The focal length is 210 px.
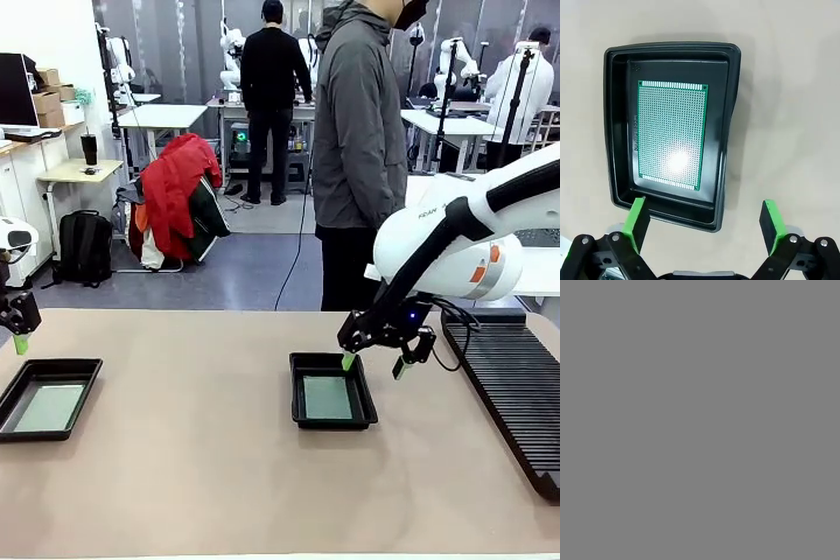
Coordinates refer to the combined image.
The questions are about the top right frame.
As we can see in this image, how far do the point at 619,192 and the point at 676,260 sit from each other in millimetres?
147

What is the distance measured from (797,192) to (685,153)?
132mm

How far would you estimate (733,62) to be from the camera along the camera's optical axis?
0.538 feet

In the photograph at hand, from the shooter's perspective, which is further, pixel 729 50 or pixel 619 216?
pixel 619 216

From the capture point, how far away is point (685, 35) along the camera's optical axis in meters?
0.196

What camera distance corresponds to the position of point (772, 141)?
0.659 feet

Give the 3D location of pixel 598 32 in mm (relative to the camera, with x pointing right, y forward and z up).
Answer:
(-129, 221, 138)

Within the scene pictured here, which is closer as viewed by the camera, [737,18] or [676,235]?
[737,18]

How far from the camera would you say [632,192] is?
258 millimetres

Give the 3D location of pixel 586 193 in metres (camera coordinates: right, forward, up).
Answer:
(-0.191, 0.305, -0.088)

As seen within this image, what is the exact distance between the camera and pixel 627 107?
9.10 inches

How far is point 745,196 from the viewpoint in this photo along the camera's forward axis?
22.6cm

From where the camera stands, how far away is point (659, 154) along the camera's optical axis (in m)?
0.241

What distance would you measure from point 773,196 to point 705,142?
97mm

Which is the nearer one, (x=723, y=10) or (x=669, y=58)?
(x=723, y=10)

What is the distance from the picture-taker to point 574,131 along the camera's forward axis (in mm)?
275

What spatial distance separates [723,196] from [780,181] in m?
0.065
